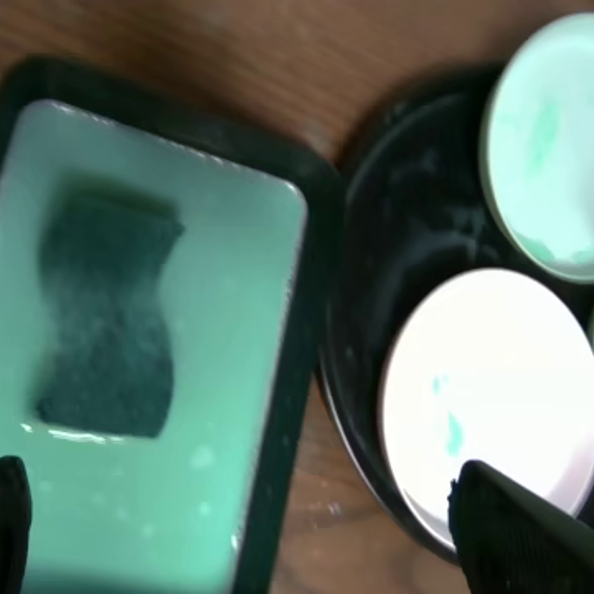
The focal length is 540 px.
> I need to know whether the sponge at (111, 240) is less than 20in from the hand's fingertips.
yes
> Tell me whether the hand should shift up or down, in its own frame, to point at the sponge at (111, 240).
down
